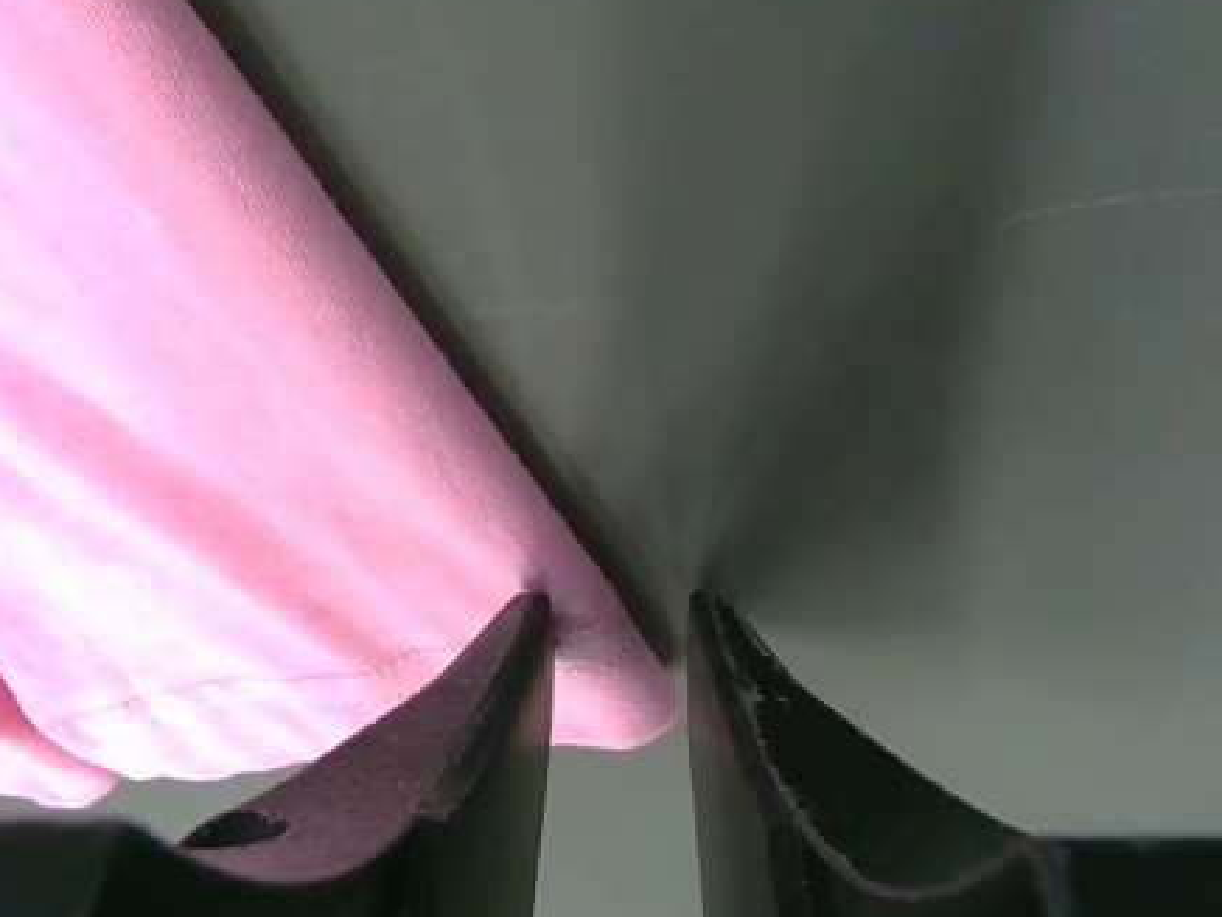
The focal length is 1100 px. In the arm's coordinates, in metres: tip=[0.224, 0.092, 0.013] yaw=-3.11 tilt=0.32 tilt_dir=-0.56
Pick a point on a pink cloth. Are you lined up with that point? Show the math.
Pink cloth: pixel (130, 494)
Spot straight below the gripper: (621, 602)
Error right in the image ~ -0.073 m
Error up in the image ~ 0.005 m
Image right, in the arm's axes = (cos(yaw), sin(yaw)) = (cos(-3.11), sin(-3.11)) = (-1.000, -0.032)
Image up, in the arm's axes = (-sin(yaw), cos(yaw)) = (0.032, -1.000)
Move = error right * image right + error up * image up = -0.073 * (-1.000, -0.032) + 0.005 * (0.032, -1.000) = (0.073, -0.003) m
New position = tip + move = (0.224, 0.092) + (0.073, -0.003) = (0.297, 0.089) m
Distance to move = sqrt(0.073**2 + (-0.003)**2) = 0.073 m
Lined up (within 0.02 m)? 0.073 >= 0.02, so no
